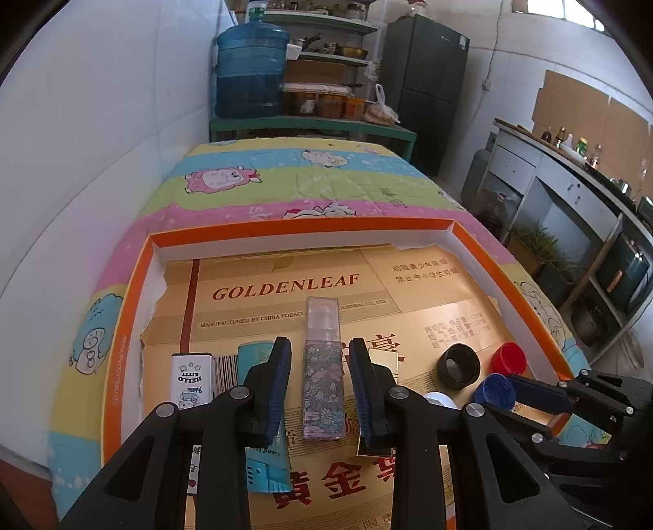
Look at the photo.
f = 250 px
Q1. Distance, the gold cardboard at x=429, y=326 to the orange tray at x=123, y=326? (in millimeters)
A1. It's about 206 mm.

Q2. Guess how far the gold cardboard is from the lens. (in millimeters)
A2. I'd estimate 172 mm.

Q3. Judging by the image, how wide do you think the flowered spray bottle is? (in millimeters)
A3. Around 20 mm across.

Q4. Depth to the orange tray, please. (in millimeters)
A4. The camera is 114 mm from the orange tray.

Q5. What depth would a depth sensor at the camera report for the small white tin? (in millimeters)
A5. The camera is 114 mm from the small white tin.

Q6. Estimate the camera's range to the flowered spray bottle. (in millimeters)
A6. 123 mm or so.

